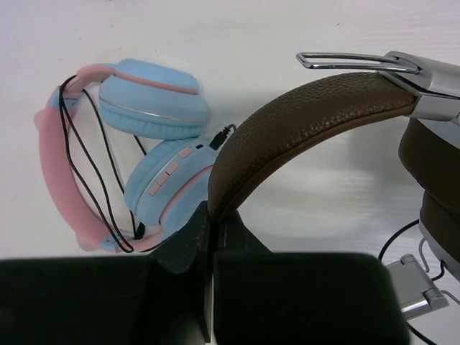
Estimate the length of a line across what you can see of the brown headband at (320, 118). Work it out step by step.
Physical size ~ 7.6 cm
Opposite edges: (208, 182), (388, 80)
Size in pixels = sqrt((388 - 208)**2 + (182 - 80)**2) = 207 px
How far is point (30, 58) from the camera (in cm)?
31.3
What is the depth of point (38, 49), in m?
0.31
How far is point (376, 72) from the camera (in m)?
0.10
